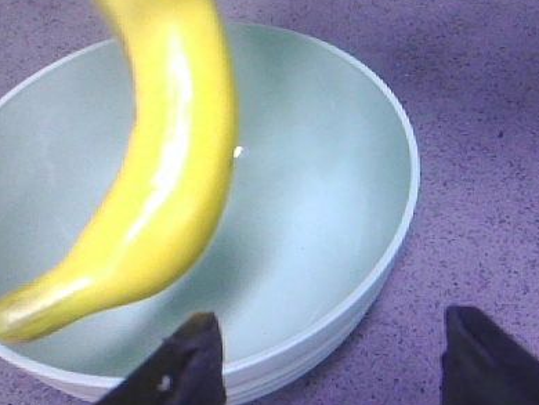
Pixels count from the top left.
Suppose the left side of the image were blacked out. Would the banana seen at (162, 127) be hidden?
yes
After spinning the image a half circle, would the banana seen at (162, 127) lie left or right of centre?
right
